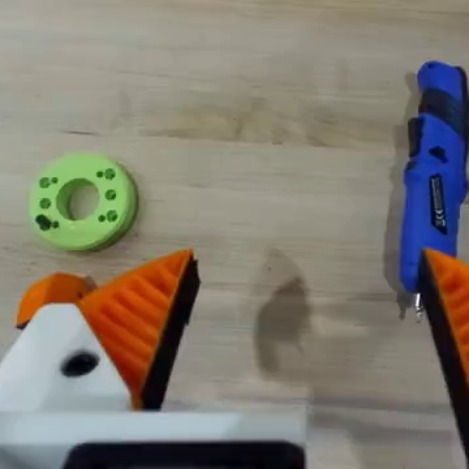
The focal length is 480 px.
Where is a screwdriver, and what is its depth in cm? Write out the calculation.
Pixel: (434, 164)
Endpoints: (403, 185), (467, 190)
Span in the image = sqrt((467 - 403)^2 + (190 - 185)^2) = 64 px
Actual span: about 5.4 cm
Distance from the camera = focal length * actual span / span in the image = 480 * 5.4 / 64 = 40.5 cm
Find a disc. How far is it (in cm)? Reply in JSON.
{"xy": [82, 202], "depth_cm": 43.3}
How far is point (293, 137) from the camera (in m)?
0.443
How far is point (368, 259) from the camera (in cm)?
42.1
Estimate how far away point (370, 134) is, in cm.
44.2
